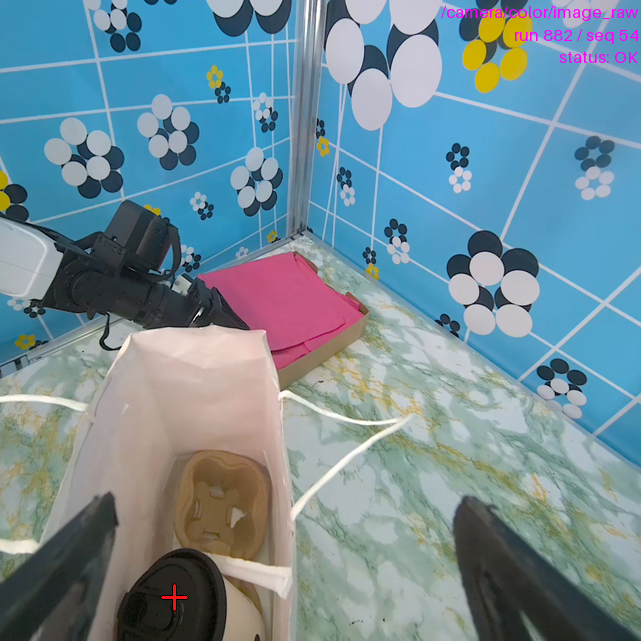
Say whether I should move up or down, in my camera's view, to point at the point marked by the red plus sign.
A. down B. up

A

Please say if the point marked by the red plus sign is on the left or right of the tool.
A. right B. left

B

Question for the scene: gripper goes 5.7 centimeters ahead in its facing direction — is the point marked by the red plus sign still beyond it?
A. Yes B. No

A

